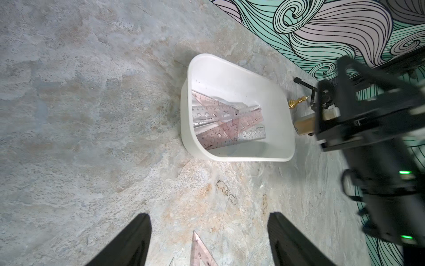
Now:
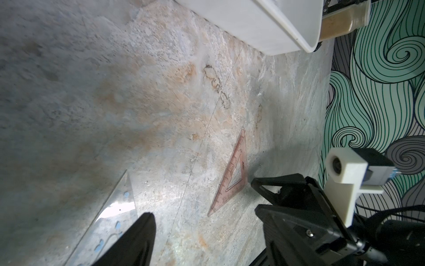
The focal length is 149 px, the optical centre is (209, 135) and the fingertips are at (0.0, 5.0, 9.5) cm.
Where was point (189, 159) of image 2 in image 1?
[210, 247]
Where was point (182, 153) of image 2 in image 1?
[205, 243]
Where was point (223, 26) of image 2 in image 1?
[226, 160]
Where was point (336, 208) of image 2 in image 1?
out of view
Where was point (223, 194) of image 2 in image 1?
out of view
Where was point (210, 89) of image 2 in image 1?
[221, 194]
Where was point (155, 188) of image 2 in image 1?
out of view
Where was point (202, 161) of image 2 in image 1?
[220, 248]
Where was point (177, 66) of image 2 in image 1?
[200, 188]
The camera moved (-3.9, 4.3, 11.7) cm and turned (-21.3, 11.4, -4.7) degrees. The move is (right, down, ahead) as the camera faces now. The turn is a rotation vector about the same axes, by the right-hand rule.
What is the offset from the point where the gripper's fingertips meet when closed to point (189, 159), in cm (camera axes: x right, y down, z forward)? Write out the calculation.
Match in image 1: (210, 247)
Lens distortion: small, but non-square pixels can throw off triangulation
Estimated depth ≈ 15.7 cm
Right of the camera = (x - centre x) * depth / focal length = (189 - 209) * 15.7 / 149 = -2.1 cm
Down from the camera = (y - centre y) * depth / focal length = (159 - 135) * 15.7 / 149 = 2.5 cm
Offset = (right, down, depth) - fingertips = (-2.1, 2.5, 15.7) - (0.0, 5.0, 9.5) = (-2.1, -2.5, 6.2) cm
If I closed now, would that point be between the fingertips? no
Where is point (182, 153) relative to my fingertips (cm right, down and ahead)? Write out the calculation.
Match in image 1: (205, 243)
Lens distortion: small, but non-square pixels can throw off triangulation
Estimated depth ≈ 14.9 cm
Right of the camera = (x - centre x) * depth / focal length = (182 - 209) * 14.9 / 149 = -2.7 cm
Down from the camera = (y - centre y) * depth / focal length = (153 - 135) * 14.9 / 149 = 1.8 cm
Offset = (right, down, depth) - fingertips = (-2.7, 1.8, 14.9) - (0.0, 5.0, 9.5) = (-2.7, -3.2, 5.4) cm
If I closed now, would that point be between the fingertips? no
